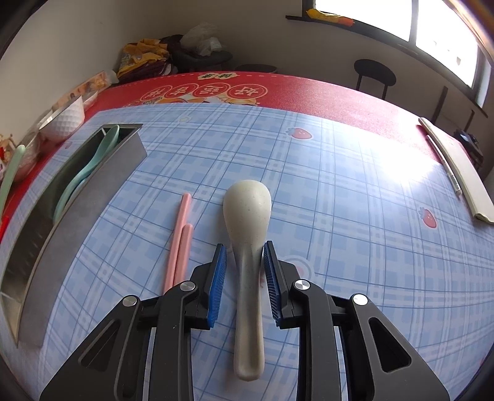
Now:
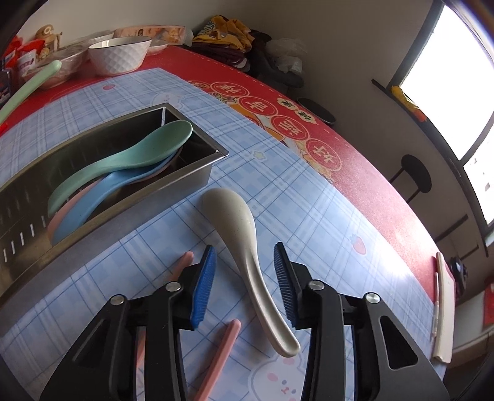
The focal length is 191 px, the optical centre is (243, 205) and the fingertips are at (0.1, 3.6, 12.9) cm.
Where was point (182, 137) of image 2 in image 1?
[115, 132]
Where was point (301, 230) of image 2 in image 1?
[229, 144]
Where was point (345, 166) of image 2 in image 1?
[272, 90]
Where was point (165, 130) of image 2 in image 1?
[106, 137]
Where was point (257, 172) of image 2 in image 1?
[183, 129]
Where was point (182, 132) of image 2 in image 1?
[115, 130]
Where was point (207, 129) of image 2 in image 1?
[142, 126]
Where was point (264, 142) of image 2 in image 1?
[187, 109]
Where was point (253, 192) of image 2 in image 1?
[182, 141]
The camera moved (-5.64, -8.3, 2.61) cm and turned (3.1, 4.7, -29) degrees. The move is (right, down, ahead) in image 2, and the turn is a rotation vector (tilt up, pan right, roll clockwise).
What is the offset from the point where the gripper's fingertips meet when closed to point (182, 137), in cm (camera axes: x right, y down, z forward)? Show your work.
Match in image 1: (115, 132)
Lens distortion: too large to triangulate
Estimated depth ≈ 13.9 cm
Right of the camera ≈ -4.9 cm
Down from the camera ≈ -5.3 cm
Offset = (right, down, depth) - fingertips = (-4.9, -5.3, 13.9) - (0.1, 3.6, 12.9) = (-5.0, -8.9, 1.0) cm
Between the fingers? no
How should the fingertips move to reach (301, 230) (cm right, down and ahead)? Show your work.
Match in image 1: (229, 144)
Lens distortion: small
With the camera's turn undone = (229, 144) rotated by (-3.1, -4.7, 29) degrees = (243, 152)
Disparity in y = 152 - 230 = -78 px
Pixels from centre = 152 - 205 = -53 px
Depth = (focal length · move down - pixels from centre · move ahead) / disparity = (191 · (-8.3) - (-53) · 2.61) / (-78) = (-1585.3 - (-138.33)) / (-78) = -1446.97 / (-78) = 18.6 cm
Right of the camera ≈ 5.8 cm
Down from the camera ≈ 2.6 cm
Offset = (right, down, depth) - fingertips = (5.8, 2.6, 18.6) - (0.1, 3.6, 12.9) = (5.7, -1.0, 5.7) cm
Between the fingers? no
